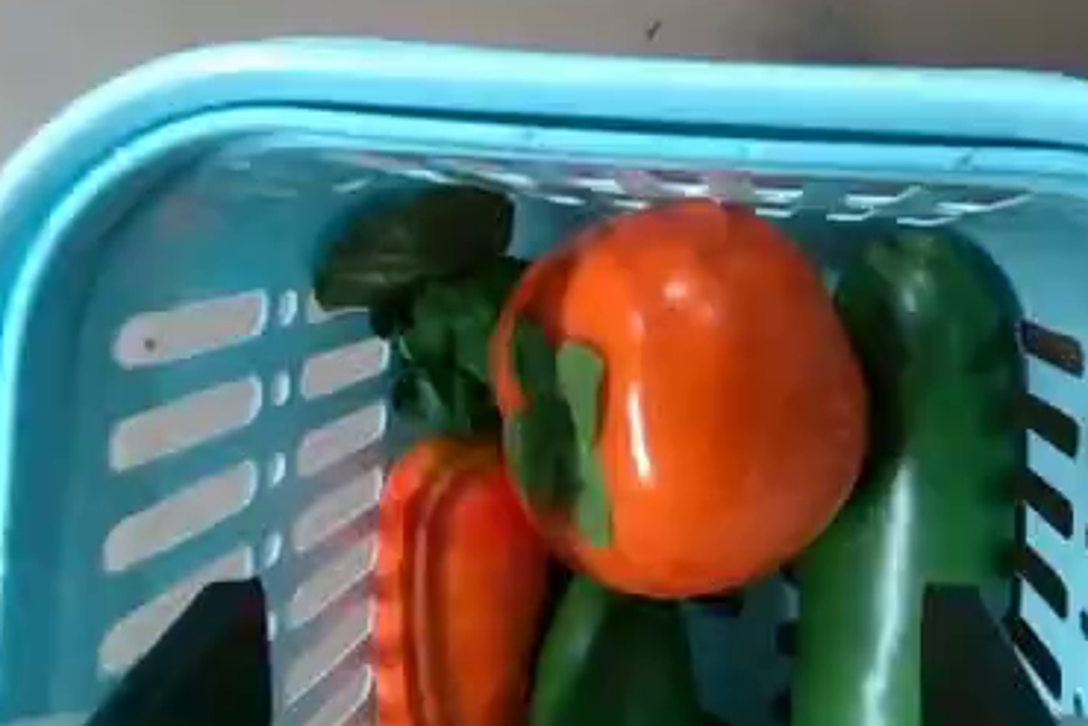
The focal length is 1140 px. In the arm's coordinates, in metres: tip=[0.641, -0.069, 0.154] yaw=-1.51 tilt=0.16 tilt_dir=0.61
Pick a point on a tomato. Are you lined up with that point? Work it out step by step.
Tomato: at (674, 404)
Spot straight below the gripper: (650, 487)
Error right in the image ~ 0.005 m
Error up in the image ~ 0.016 m
Image right, in the arm's axes = (cos(yaw), sin(yaw)) = (cos(-1.51), sin(-1.51)) = (0.061, -0.998)
Image up, in the arm's axes = (-sin(yaw), cos(yaw)) = (0.998, 0.061)
Move = error right * image right + error up * image up = 0.005 * (0.061, -0.998) + 0.016 * (0.998, 0.061) = (0.016, -0.004) m
Target = tip + move = (0.641, -0.069) + (0.016, -0.004) = (0.657, -0.073) m
Distance to move = sqrt(0.016**2 + (-0.004)**2) = 0.016 m
Lined up (within 0.02 m)? 0.016 < 0.02, so yes
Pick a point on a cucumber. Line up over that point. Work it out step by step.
Cucumber: at (883, 604)
Spot straight below the gripper: (650, 487)
Error right in the image ~ 0.049 m
Error up in the image ~ -0.036 m
Image right, in the arm's axes = (cos(yaw), sin(yaw)) = (cos(-1.51), sin(-1.51)) = (0.061, -0.998)
Image up, in the arm's axes = (-sin(yaw), cos(yaw)) = (0.998, 0.061)
Move = error right * image right + error up * image up = 0.049 * (0.061, -0.998) + (-0.036) * (0.998, 0.061) = (-0.033, -0.051) m
Target = tip + move = (0.641, -0.069) + (-0.033, -0.051) = (0.608, -0.120) m
Distance to move = sqrt((-0.033)**2 + (-0.051)**2) = 0.061 m
Lined up before the move (within 0.02 m)? 0.061 >= 0.02, so no
